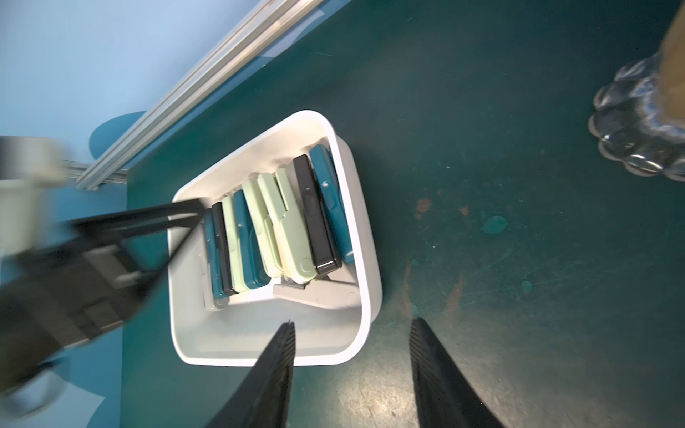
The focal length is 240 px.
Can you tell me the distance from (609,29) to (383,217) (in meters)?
0.245

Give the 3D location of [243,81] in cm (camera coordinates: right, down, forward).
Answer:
(-18.4, -22.1, 45.2)

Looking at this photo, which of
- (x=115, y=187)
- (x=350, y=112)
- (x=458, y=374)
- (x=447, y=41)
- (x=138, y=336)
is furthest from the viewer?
(x=115, y=187)

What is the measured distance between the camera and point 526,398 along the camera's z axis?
0.205 metres

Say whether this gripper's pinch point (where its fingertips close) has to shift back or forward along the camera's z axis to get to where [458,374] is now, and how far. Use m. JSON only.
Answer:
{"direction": "back", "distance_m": 0.031}

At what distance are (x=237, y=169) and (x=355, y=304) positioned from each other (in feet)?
0.805

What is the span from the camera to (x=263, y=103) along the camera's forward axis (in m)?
0.417

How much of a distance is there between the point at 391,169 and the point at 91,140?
704 millimetres

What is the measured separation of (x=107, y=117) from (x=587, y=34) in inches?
29.65

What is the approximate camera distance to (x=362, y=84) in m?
0.318

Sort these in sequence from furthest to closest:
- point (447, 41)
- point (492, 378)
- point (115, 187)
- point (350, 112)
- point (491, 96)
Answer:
point (115, 187) → point (350, 112) → point (447, 41) → point (491, 96) → point (492, 378)

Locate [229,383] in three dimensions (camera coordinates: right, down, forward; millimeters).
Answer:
(-184, 273, 396)

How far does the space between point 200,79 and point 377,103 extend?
28.5cm

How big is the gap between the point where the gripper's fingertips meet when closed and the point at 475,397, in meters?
0.047

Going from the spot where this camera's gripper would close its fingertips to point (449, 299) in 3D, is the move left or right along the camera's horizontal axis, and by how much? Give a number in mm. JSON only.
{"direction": "right", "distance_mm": 105}

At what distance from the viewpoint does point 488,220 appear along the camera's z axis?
0.232 meters

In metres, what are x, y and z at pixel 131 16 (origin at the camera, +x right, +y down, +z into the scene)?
(-0.280, -0.237, 0.319)

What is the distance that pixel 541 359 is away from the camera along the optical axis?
0.665 feet

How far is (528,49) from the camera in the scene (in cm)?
22.7

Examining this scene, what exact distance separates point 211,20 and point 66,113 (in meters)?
0.387

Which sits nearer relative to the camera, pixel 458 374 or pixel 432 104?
pixel 458 374

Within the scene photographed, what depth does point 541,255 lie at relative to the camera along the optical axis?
0.209 metres

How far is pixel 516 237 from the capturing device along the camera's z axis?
21.9cm

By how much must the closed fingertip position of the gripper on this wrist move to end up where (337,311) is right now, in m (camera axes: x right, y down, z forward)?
(-0.009, 0.067, 0.198)

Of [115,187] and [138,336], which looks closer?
[138,336]

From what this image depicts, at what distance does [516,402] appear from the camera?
208mm

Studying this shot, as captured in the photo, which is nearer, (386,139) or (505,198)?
(505,198)
